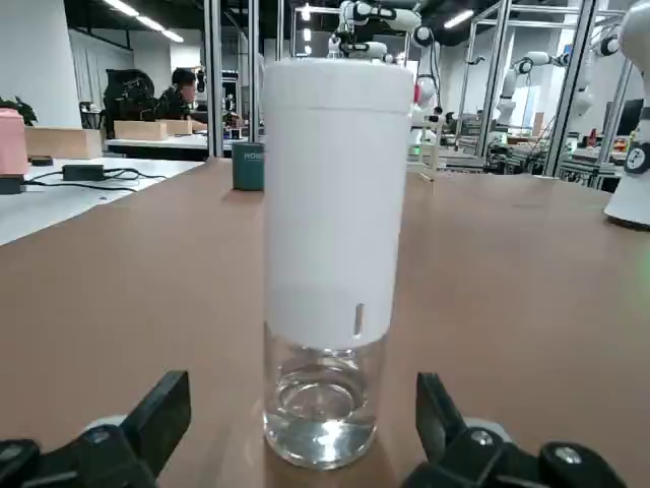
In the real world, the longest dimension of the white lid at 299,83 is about 2.2 in.
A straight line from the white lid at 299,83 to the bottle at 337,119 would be 0.7 in long.
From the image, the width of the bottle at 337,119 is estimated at 2.2 in.
